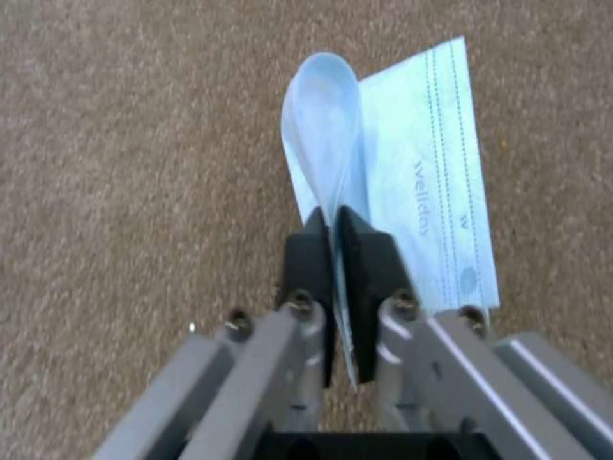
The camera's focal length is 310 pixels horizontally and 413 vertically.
Q1. Looking at this photo, what's the depth of the pale blue paper sheet at <415, 172>? Reply in plain English.
A1. Roughly 15.0 centimeters.

Q2. If you measured straight from the surface at <111, 319> to the pale blue paper sheet at <415, 172> with a ruler, what would you get? Reply in plain English.
A2. Approximately 15.2 centimeters.

Q3. What is the distance between the camera and the surface at <149, 24>? Reply in plain English.
A3. It's roughly 18.3 centimeters from the lens.

Q4. how far is it the surface at <89, 197> to the surface at <315, 144>
Reply in plain English.
A4. Best guess: 11.8 centimeters.

Q5. If I'm looking through this camera, how far away is the surface at <315, 144>? Reply in plain English.
A5. Looks like 15.0 centimeters.

Q6. What is the direct line distance between the surface at <401, 32> and the surface at <16, 145>? Reply in plain English.
A6. Looks like 21.7 centimeters.

